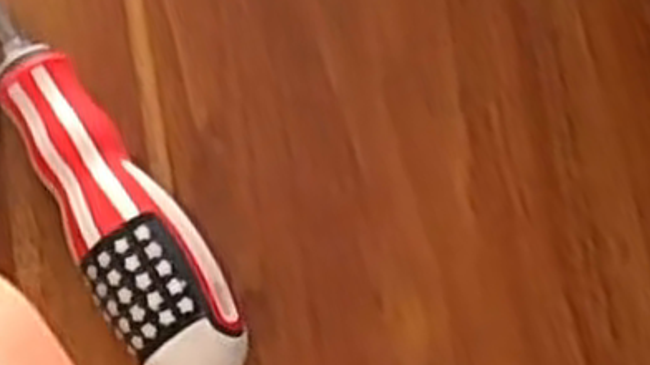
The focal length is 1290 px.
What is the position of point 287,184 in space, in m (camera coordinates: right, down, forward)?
(-0.012, 0.001, 0.410)

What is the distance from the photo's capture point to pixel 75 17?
41.5 centimetres

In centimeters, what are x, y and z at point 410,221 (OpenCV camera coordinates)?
(2.7, 1.2, 41.4)

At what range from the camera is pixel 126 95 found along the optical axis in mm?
413

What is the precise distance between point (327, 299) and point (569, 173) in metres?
0.09

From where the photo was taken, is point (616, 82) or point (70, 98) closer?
point (70, 98)

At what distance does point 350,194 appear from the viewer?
0.41m

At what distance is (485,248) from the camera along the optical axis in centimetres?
41.5

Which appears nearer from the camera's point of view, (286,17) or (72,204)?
(72,204)

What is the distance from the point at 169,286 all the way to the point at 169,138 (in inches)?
2.43

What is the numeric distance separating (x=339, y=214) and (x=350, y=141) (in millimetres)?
24

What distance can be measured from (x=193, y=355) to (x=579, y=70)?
16.1 cm

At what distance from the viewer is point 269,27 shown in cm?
42.1

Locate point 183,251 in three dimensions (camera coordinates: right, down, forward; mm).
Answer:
(-40, 20, 369)

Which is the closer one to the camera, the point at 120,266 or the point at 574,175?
the point at 120,266

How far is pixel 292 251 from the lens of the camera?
40.5 cm

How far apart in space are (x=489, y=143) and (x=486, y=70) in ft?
0.08

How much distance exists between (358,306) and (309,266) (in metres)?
0.02

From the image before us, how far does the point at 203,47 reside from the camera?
41.7 cm

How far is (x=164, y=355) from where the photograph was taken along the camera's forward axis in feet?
1.20

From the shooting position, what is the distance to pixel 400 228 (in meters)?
0.41
